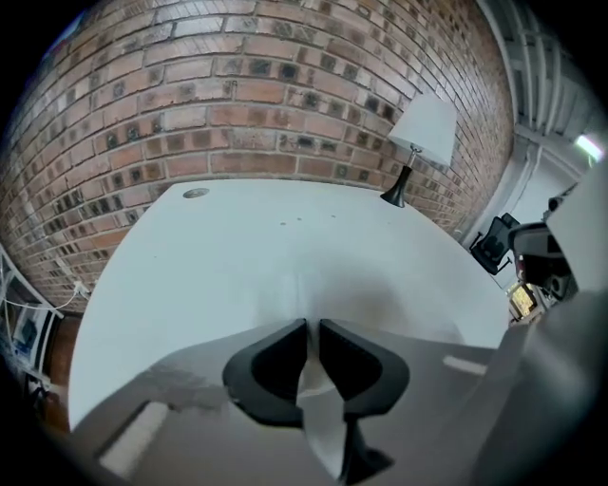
Is it the spot at pixel x=213, y=147 or the spot at pixel x=277, y=311 that's closer to the camera? Answer in a sentence.
The closer one is the spot at pixel x=277, y=311.

What's the distance between the spot at pixel x=310, y=308 and the spot at pixel x=277, y=311, in centimetres? Tell me briefly.
Just about 3 centimeters.

Of the two, the spot at pixel x=357, y=159 and the spot at pixel x=310, y=308, which is closest to the camera? Answer in a sentence.
Pretty sure it's the spot at pixel x=310, y=308.

If you stretched a string from the spot at pixel x=357, y=159 straight to the spot at pixel x=181, y=288, how long would it be, in centimetres? Tell me briefly.
About 55 centimeters, straight-line.

